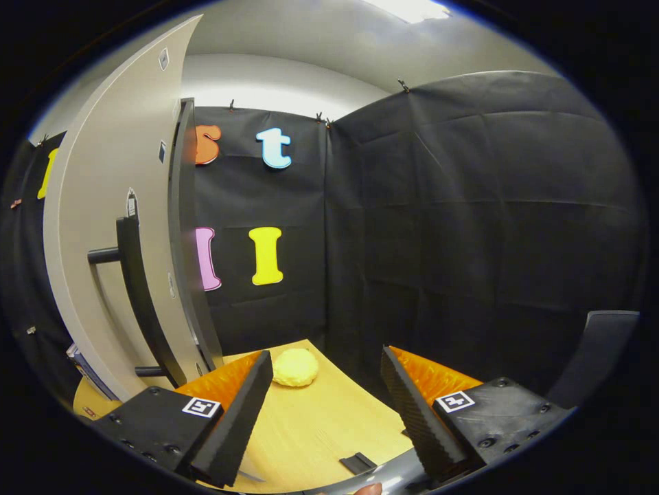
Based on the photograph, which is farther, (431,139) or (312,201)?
(312,201)

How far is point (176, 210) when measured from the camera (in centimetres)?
28.3

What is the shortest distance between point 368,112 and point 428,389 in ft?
3.249

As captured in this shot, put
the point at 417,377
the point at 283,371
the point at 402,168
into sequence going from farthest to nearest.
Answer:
1. the point at 402,168
2. the point at 283,371
3. the point at 417,377

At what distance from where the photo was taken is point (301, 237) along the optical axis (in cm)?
90.4

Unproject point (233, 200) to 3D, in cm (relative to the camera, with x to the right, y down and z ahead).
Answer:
(-37.3, -21.8, 73.8)

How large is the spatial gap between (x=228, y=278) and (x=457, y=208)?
2.877 feet

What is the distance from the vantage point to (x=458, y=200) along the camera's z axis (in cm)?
52.1

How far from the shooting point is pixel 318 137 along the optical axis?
0.854 m

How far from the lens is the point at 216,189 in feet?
2.272

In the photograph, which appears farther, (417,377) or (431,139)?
(431,139)

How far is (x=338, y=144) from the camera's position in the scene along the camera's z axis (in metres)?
0.844

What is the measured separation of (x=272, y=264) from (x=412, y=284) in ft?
1.844

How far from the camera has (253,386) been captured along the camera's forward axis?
0.085 meters

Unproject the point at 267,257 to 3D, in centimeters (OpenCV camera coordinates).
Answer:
(-25.8, 4.4, 84.1)

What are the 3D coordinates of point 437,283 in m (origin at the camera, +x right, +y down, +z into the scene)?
(0.347, 0.123, 0.588)

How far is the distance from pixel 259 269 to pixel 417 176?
2.392 ft

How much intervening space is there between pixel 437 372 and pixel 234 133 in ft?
3.175

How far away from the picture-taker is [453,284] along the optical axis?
1.796 feet

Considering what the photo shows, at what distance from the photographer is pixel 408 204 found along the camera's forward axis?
65.0cm

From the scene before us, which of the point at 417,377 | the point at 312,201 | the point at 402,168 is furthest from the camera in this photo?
the point at 312,201

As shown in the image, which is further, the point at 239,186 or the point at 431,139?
the point at 239,186

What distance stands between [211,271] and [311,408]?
66.4cm
